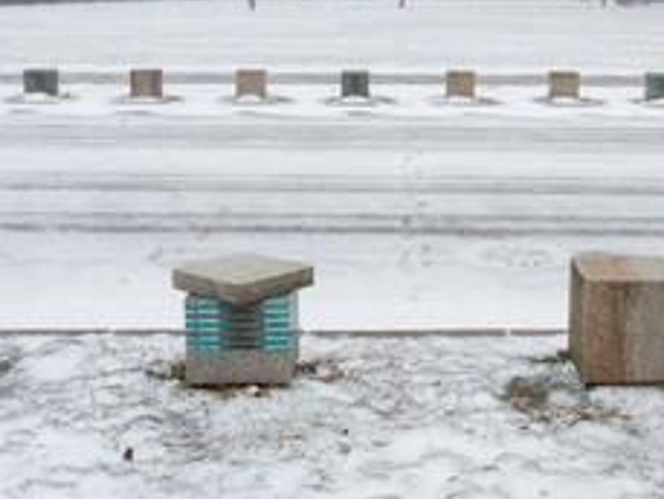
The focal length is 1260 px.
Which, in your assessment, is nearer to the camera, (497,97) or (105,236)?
(105,236)

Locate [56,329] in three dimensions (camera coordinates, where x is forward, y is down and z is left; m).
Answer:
(7.86, 0.48, 1.68)

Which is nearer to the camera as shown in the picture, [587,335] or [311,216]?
[587,335]

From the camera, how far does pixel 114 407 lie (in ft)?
21.1

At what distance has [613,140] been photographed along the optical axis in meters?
17.2

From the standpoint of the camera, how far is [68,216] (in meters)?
12.1

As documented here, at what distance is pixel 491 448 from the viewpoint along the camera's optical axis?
5.84 m

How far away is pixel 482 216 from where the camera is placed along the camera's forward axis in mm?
11945

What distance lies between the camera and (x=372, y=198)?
12.8 m

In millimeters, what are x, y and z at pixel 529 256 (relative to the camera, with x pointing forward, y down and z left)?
(10311, 57, -1632)

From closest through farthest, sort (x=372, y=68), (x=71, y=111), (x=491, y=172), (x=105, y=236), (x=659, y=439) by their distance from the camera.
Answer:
(x=659, y=439) < (x=105, y=236) < (x=491, y=172) < (x=71, y=111) < (x=372, y=68)

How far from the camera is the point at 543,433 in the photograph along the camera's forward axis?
19.7 feet

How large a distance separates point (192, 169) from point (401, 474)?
9.54 m

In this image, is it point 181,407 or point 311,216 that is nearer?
point 181,407

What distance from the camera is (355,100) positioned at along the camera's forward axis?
2198 centimetres

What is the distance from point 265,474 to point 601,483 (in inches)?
57.7

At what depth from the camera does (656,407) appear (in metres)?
6.28

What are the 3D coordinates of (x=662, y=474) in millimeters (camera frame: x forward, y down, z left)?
(5520, 986, -1457)

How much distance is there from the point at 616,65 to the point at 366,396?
2712cm

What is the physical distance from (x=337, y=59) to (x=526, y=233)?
73.9 feet

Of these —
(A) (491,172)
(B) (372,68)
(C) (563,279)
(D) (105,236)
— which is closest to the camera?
(C) (563,279)

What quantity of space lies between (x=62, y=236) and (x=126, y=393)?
485 cm

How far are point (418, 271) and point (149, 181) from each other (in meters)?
5.05
